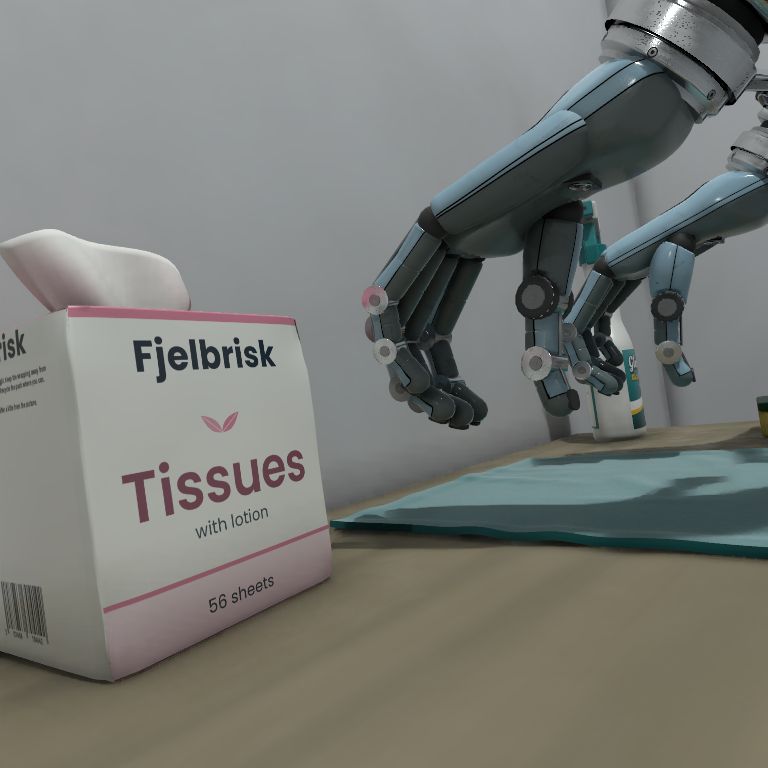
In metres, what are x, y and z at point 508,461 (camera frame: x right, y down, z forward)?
(0.130, 0.081, 0.623)

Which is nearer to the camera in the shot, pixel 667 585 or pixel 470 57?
pixel 667 585

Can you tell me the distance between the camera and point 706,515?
11.21 inches

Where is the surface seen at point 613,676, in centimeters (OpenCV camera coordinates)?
(5.9, 7.6, 15.4)

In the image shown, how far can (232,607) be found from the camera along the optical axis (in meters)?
0.232

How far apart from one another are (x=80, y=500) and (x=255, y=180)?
333mm

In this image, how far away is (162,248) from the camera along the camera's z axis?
398 mm

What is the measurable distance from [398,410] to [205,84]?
0.308 meters

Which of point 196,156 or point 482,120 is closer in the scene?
point 196,156

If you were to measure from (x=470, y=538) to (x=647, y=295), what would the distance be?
0.974 metres

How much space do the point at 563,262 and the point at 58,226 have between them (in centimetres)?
28.8

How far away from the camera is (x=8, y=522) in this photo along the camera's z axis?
22.6 cm

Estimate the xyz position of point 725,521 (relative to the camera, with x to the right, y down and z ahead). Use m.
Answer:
(0.154, 0.062, 0.270)

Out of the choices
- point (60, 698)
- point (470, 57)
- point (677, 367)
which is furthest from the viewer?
point (470, 57)

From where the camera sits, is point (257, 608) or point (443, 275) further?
point (443, 275)

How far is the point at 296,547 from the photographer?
263mm

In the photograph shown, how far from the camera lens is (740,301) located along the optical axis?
1.058 metres

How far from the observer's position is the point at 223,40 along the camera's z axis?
18.05 inches

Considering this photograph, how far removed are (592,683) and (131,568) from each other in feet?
0.483

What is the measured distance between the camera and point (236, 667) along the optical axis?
0.193 meters

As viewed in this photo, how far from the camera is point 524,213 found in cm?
29.9

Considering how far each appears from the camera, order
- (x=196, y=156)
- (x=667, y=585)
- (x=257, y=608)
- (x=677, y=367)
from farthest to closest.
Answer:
(x=677, y=367)
(x=196, y=156)
(x=257, y=608)
(x=667, y=585)

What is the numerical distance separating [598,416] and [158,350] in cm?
55.0
